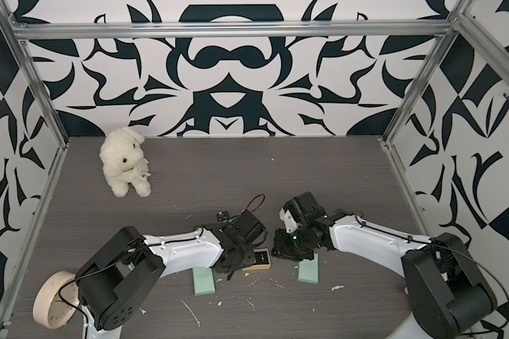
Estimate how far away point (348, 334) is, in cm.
82.7
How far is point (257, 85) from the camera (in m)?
1.111
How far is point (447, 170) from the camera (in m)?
0.984
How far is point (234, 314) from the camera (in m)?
0.854
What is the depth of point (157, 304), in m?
0.872
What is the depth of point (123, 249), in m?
0.512
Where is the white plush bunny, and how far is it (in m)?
(124, 164), 0.945 m
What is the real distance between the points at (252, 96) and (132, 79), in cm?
38.9
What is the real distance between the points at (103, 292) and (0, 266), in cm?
60.1
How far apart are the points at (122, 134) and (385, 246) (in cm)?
69.8
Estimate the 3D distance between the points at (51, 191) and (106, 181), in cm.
22.2
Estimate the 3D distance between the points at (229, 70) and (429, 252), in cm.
75.8
